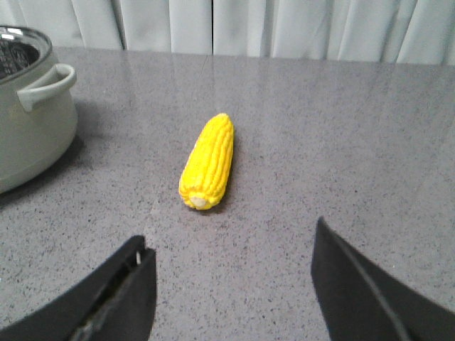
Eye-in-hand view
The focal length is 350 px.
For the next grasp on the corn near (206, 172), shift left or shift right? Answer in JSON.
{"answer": "left"}
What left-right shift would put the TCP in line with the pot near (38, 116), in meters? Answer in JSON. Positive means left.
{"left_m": 0.21}
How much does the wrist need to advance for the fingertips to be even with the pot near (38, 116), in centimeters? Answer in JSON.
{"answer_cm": 28}
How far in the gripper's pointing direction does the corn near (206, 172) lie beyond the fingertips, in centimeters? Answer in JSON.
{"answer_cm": 26}
